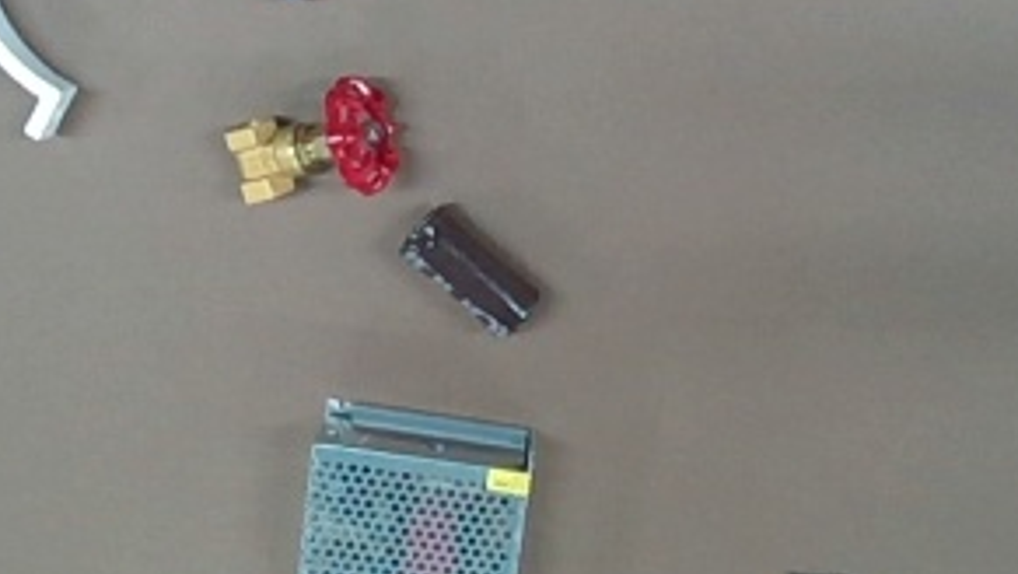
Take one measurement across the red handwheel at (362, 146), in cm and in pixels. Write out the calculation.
True size ≈ 4.9 cm
Edge pixels: (355, 77), (368, 192)
Apparent size = √((368 − 355)² + (192 − 77)²) = 116 px
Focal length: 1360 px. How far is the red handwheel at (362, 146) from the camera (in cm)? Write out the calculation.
Depth = focal length × true size ÷ apparent size = 1360 × 4.9 ÷ 116 = 57.4 cm
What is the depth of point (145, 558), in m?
0.662
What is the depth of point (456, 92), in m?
0.612
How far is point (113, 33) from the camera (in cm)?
61.7
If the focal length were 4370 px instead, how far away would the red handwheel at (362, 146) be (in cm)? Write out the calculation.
Depth = focal length × true size ÷ apparent size = 4370 × 4.9 ÷ 116 = 184.6 cm
